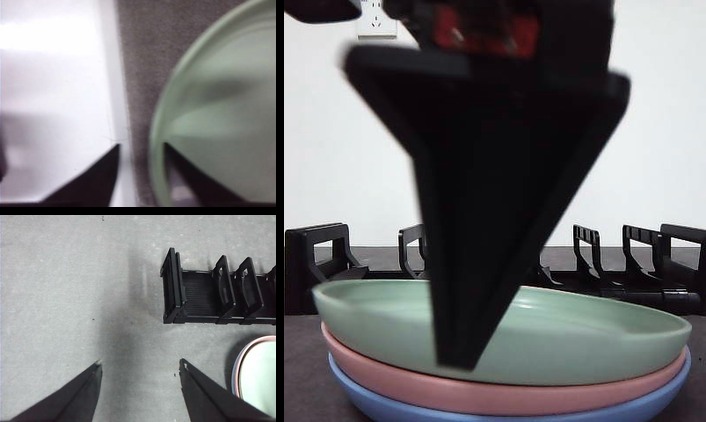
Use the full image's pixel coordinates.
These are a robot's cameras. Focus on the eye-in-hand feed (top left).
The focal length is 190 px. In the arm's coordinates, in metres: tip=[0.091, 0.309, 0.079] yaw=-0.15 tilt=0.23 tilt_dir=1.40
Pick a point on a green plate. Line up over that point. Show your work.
Green plate: at (215, 107)
Where the gripper would land: (142, 127)
Error right in the image ≈ 0.067 m
Error up in the image ≈ 0.018 m
Image right, in the arm's axes = (cos(yaw), sin(yaw)) = (cos(-0.15), sin(-0.15)) = (0.989, -0.149)
Image up, in the arm's axes = (-sin(yaw), cos(yaw)) = (0.149, 0.989)
Move = error right * image right + error up * image up = 0.067 * (0.989, -0.149) + 0.018 * (0.149, 0.989) = (0.069, 0.008) m
Goal = tip + move = (0.091, 0.309) + (0.069, 0.008) = (0.160, 0.317) m
Distance to move = sqrt(0.069^2 + 0.008^2) = 0.069 m
Lined up to begin with (within 0.02 m)? 0.069 >= 0.02, so no
